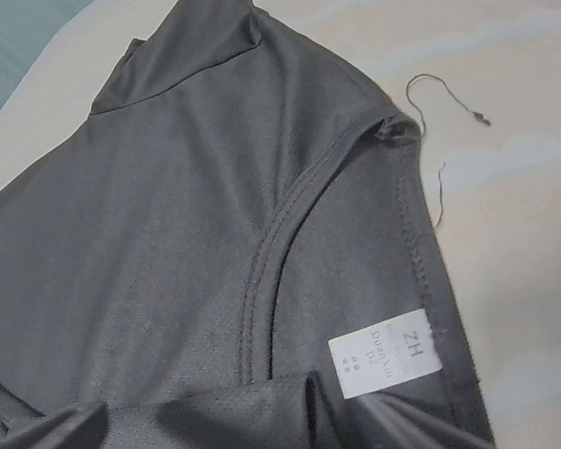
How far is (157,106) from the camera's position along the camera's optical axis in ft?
0.67

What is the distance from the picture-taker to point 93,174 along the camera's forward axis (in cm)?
19.7

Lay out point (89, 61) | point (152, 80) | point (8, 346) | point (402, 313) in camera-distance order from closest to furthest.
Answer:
point (402, 313) < point (8, 346) < point (152, 80) < point (89, 61)

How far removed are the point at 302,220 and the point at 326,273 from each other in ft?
0.08

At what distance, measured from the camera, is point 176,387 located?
0.10 m

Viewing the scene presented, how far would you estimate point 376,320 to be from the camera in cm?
9.6

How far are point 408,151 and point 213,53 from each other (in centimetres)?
15.4

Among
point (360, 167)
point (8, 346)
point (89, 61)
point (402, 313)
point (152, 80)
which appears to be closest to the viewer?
point (402, 313)

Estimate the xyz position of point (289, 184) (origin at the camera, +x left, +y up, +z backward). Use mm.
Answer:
(-4, 16, -127)

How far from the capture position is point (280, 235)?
119mm

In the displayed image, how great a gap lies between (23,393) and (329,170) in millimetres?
210

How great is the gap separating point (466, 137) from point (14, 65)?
240.5 cm

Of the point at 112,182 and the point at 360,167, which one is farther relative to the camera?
the point at 112,182

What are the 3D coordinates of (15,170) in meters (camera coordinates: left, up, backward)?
(0.339, 0.080, -0.305)

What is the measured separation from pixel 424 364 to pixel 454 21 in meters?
0.18

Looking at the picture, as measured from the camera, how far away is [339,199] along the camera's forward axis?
0.12 metres

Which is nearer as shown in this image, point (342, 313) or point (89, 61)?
point (342, 313)

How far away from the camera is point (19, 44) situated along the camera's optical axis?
1.28 meters

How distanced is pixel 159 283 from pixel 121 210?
0.06m

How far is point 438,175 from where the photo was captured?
0.375ft

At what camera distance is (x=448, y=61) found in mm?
139

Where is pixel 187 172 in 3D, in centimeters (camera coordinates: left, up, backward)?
(4.9, 2.8, -15.8)

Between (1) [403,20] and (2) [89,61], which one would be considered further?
(2) [89,61]
